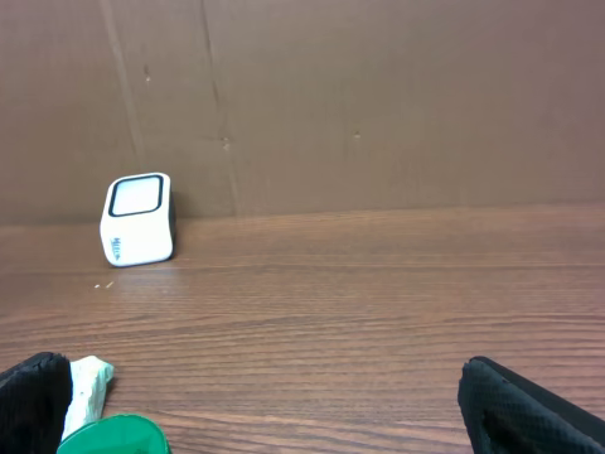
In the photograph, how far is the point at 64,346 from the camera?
15.21 inches

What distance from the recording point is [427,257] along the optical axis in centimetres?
49.3

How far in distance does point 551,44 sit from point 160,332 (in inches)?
22.08

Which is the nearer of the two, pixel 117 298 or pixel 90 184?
pixel 117 298

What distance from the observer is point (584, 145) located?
0.566 metres

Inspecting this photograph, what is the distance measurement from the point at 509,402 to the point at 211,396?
0.942 ft

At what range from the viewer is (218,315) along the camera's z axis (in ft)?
1.366

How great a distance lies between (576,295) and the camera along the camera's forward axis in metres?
0.412

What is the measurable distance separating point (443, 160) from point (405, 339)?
1.018 ft

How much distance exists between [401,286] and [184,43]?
1.393 feet

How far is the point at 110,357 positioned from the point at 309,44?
0.441 metres

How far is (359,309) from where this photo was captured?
16.27 inches

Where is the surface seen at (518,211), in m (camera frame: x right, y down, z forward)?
(0.295, -0.022, 0.589)

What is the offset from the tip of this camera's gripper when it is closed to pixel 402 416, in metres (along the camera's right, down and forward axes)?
(0.079, 0.101, 0.204)

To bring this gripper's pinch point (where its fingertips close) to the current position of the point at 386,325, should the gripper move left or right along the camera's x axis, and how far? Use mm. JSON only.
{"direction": "right", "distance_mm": 85}

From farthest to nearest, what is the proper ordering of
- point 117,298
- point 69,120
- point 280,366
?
point 69,120 > point 117,298 > point 280,366

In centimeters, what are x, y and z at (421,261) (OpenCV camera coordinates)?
(13.5, 4.0, 48.5)

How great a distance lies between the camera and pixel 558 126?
55.8cm

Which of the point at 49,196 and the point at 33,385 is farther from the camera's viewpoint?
the point at 49,196

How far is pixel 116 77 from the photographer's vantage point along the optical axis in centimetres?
57.4

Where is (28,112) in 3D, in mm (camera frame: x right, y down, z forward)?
(-438, -183, 611)

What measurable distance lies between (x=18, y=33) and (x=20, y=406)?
26.90 inches

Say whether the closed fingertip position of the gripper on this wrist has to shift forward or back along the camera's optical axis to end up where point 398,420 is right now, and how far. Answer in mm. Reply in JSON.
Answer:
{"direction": "forward", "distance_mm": 201}

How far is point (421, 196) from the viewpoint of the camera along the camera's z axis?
2.018 feet

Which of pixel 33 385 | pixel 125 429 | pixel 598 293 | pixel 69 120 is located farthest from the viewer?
pixel 69 120

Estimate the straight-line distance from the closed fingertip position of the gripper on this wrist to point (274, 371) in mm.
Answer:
264

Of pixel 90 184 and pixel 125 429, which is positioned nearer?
pixel 125 429
